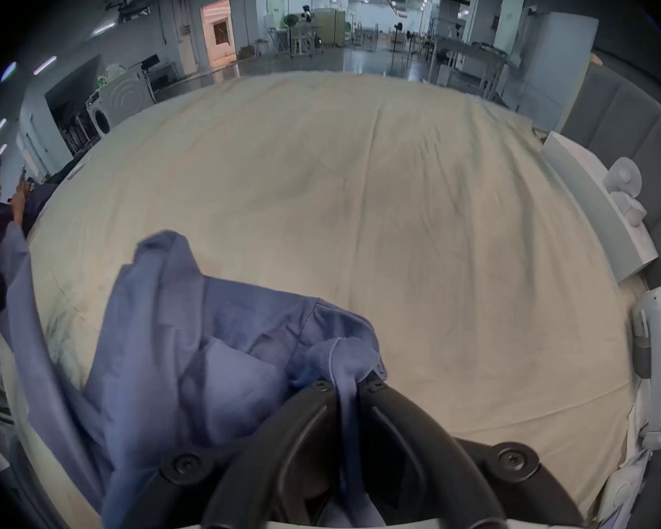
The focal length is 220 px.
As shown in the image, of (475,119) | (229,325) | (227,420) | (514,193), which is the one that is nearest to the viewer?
(227,420)

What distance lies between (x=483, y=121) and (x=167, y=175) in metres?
0.554

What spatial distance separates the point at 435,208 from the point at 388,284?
0.091m

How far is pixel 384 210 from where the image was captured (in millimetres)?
180

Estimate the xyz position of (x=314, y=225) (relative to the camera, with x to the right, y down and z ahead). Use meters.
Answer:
(-0.013, -0.030, 0.173)

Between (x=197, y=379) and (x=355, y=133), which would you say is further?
(x=355, y=133)

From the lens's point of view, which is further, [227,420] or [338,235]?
[338,235]

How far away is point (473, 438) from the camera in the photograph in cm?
8.8

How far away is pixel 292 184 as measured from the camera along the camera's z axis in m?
0.200

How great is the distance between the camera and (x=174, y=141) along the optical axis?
0.292m

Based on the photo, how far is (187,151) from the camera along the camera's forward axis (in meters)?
0.259

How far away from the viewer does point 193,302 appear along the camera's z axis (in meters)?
0.131

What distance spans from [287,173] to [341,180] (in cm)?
5.5

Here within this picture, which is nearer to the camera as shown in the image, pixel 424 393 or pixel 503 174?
pixel 424 393

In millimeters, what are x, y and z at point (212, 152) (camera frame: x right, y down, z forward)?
(-157, -149, 248)

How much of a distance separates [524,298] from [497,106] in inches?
27.09

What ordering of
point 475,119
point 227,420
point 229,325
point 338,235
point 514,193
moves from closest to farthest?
point 227,420
point 229,325
point 338,235
point 514,193
point 475,119

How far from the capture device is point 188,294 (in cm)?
13.3

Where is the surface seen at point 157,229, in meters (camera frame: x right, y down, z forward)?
(-0.174, -0.037, 0.181)

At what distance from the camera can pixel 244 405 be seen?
10.1cm

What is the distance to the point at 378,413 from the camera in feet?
0.215

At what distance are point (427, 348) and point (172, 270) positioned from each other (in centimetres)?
17.9

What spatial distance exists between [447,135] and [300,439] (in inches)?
14.54
